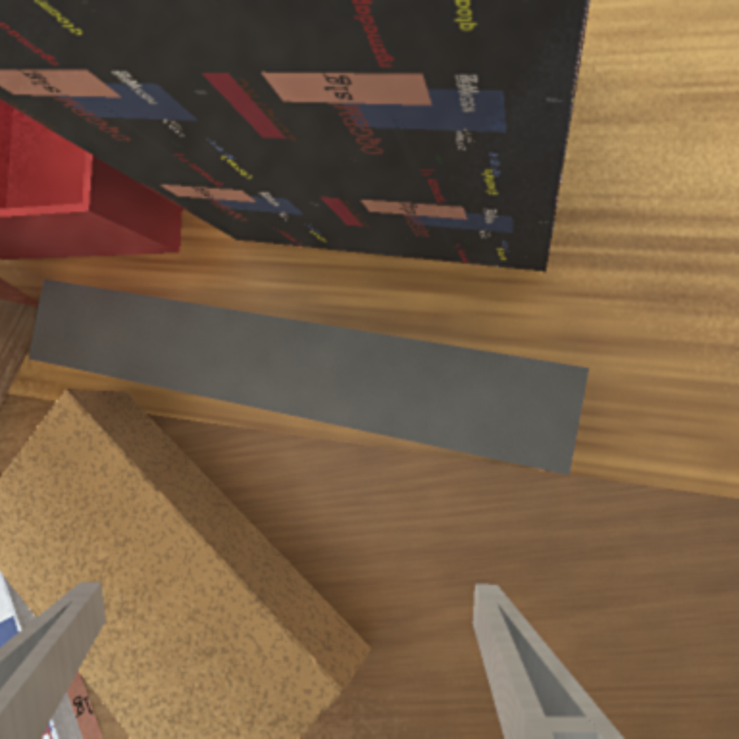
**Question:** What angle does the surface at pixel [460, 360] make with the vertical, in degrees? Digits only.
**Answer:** 90

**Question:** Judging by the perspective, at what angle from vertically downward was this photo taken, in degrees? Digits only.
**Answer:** 15

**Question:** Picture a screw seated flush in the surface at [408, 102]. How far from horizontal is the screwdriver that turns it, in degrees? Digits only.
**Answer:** 0

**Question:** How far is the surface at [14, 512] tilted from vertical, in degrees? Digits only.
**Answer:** 90

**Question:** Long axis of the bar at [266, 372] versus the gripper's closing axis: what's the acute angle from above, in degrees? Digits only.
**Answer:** 11

